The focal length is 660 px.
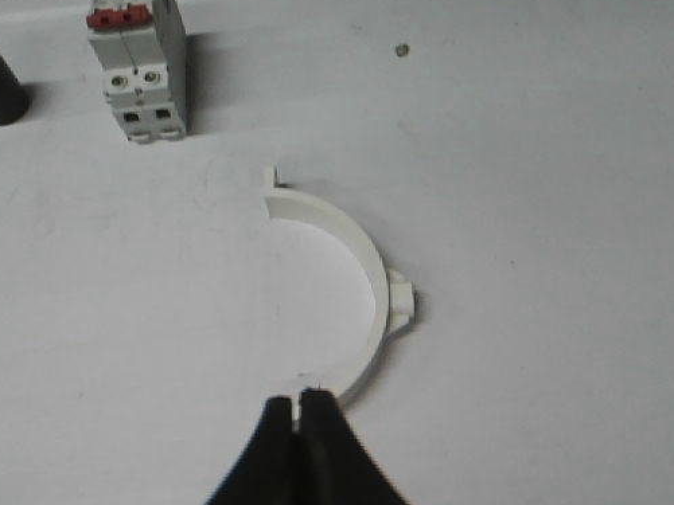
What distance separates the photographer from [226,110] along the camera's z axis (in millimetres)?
392

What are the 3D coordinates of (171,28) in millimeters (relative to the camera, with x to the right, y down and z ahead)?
(-94, -126, 374)

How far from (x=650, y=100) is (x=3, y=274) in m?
0.364

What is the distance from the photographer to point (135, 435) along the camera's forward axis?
0.987 ft

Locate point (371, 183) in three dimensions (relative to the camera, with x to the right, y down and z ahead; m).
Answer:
(0.019, -0.038, 0.363)

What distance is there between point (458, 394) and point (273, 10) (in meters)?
0.271

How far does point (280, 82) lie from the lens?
400 millimetres

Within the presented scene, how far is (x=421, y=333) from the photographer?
0.320 meters

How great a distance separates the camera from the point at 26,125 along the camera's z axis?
0.392m

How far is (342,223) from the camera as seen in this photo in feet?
1.085

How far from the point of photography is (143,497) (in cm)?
28.7

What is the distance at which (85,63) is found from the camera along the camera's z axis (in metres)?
0.414

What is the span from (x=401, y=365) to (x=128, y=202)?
0.573 feet

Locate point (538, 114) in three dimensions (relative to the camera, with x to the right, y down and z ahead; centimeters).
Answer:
(11.2, -7.7, 38.0)

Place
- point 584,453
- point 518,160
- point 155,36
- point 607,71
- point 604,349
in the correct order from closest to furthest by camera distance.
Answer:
point 584,453, point 604,349, point 155,36, point 518,160, point 607,71

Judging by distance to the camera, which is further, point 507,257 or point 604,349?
point 507,257

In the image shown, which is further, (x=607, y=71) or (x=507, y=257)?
(x=607, y=71)

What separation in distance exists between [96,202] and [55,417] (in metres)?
0.121

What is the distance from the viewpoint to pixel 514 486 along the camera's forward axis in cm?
28.4

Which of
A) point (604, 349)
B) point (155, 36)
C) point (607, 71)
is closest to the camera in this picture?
point (604, 349)

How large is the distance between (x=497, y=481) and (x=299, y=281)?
13.0cm

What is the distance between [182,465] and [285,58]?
24.8 cm
